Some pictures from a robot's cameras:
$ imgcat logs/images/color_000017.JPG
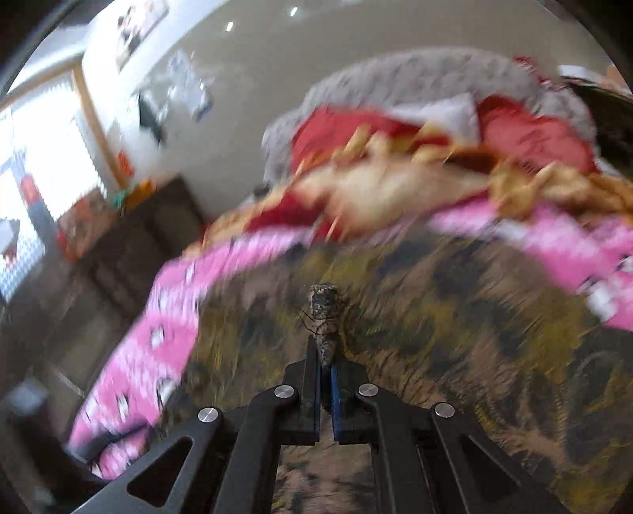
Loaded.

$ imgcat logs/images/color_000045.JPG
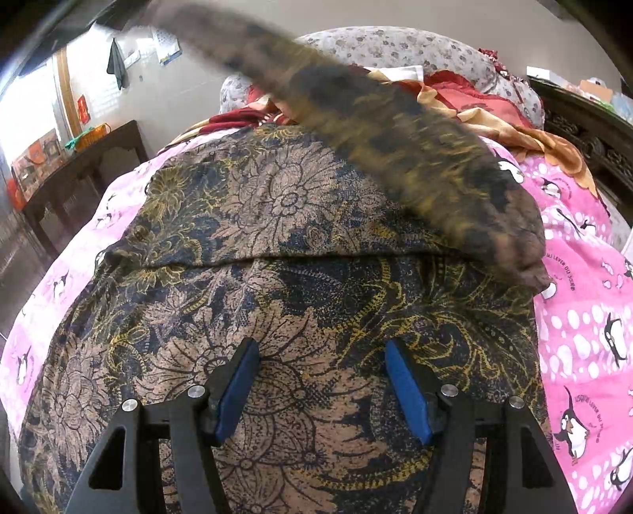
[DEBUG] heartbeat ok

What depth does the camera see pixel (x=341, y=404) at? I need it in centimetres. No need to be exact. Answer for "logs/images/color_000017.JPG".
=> 7
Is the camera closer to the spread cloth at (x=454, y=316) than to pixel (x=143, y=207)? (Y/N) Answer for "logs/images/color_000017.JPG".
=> Y
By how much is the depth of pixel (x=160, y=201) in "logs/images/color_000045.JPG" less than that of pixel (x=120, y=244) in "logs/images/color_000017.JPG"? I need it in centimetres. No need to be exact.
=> 93
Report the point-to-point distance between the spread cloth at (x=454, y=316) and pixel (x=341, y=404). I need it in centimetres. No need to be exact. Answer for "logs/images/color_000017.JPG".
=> 12
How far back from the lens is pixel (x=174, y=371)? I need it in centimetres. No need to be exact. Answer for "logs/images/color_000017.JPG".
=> 28
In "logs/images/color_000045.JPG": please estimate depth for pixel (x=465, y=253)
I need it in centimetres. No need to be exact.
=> 13
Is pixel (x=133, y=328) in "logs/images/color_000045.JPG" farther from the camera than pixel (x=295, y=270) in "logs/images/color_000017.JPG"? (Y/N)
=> N
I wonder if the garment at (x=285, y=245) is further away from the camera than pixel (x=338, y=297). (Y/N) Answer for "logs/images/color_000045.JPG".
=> Y
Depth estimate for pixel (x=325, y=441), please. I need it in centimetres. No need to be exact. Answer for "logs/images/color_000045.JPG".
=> 9
